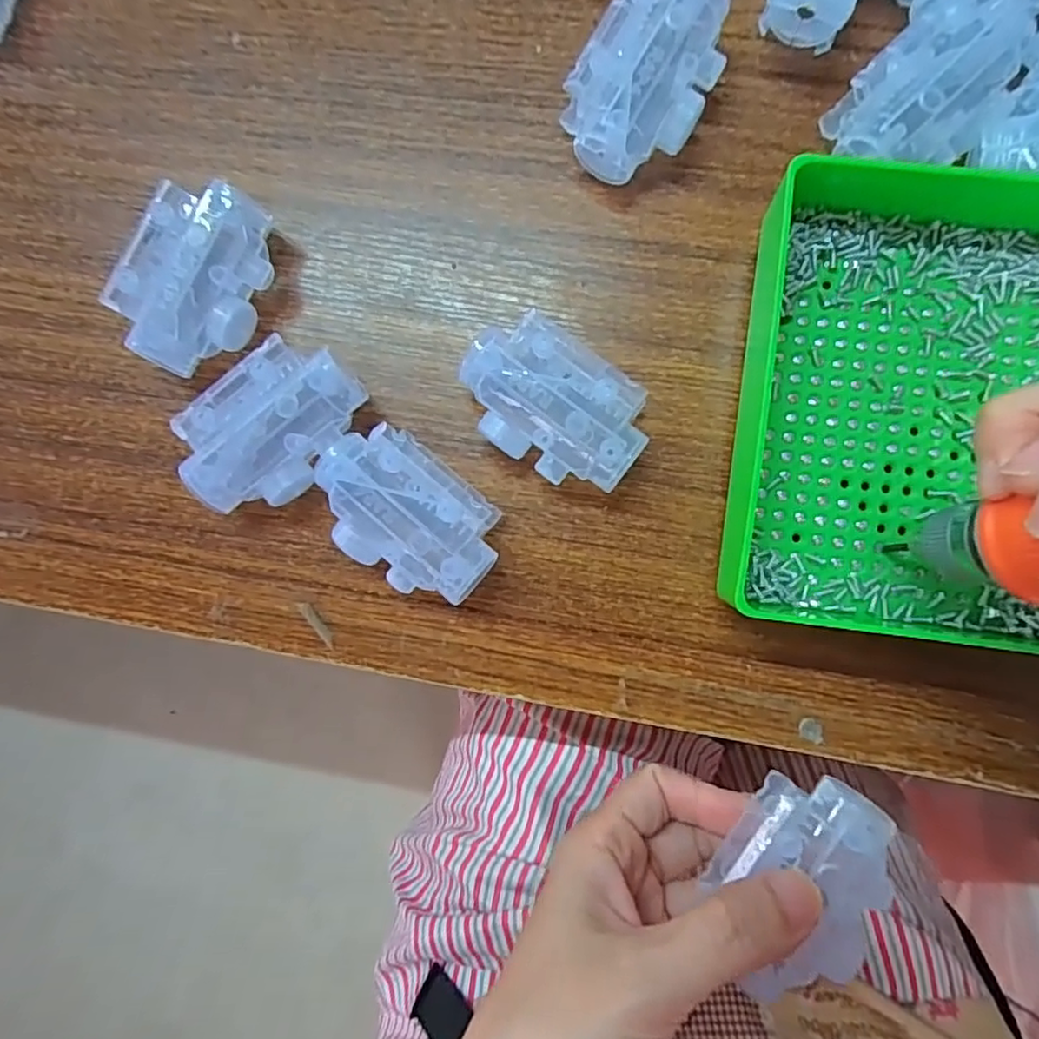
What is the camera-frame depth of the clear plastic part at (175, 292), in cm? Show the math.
Edge pixels: (243, 193), (148, 362)
True span across the view ≈ 7.3 cm
Span in the image = √((243 - 148)² + (362 - 193)²) = 194 px
Focal length ≈ 620 px
Depth = focal length × true span / span in the image = 620 × 7.3 / 194 = 23.3 cm
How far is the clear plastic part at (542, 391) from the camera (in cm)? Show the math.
Edge pixels: (471, 344), (632, 465)
True span across the view ≈ 7.3 cm
Span in the image = √((632 - 471)² + (465 - 344)²) = 201 px
Depth = focal length × true span / span in the image = 620 × 7.3 / 201 = 22.5 cm
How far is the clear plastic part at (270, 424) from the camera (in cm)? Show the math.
Edge pixels: (190, 494), (341, 366)
True span across the view ≈ 7.4 cm
Span in the image = √((341 - 190)² + (494 - 366)²) = 198 px
Depth = focal length × true span / span in the image = 620 × 7.4 / 198 = 23.2 cm
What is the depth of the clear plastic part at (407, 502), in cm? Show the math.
Edge pixels: (325, 450), (480, 581)
True span across the view ≈ 7.4 cm
Span in the image = √((480 - 325)² + (581 - 450)²) = 203 px
Depth = focal length × true span / span in the image = 620 × 7.4 / 203 = 22.6 cm
